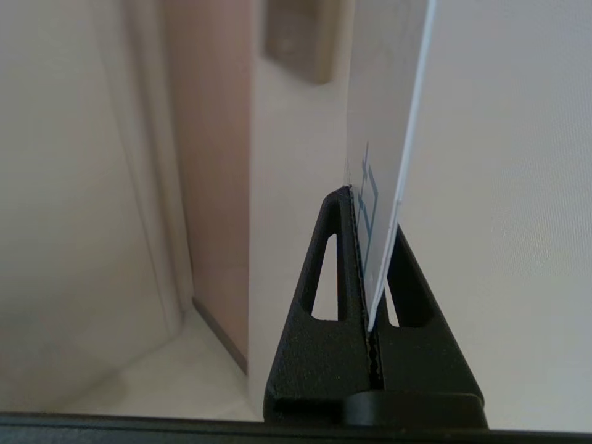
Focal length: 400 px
What's the distance from my viewpoint to pixel (110, 161)? Write numbers in words.
sixty-eight centimetres

Of the two, pixel (584, 214) and pixel (36, 259), which one is farther back?
pixel (36, 259)

What is the depth separation between pixel (589, 169) and pixel (99, 153), the farther of the two? Write numbers in words.
forty-eight centimetres

Pixel (264, 118) or pixel (203, 31), which one's closer?
pixel (264, 118)

